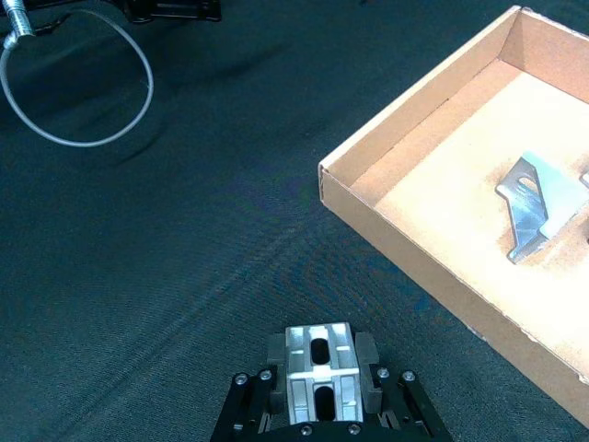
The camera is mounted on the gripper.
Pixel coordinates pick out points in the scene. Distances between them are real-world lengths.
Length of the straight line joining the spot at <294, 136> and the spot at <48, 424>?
I get 22.5 centimetres.
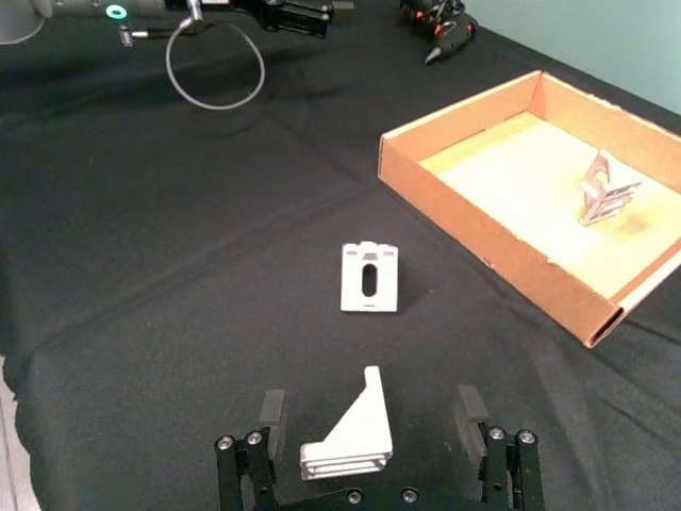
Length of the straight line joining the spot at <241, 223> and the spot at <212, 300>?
I get 7.0 centimetres.
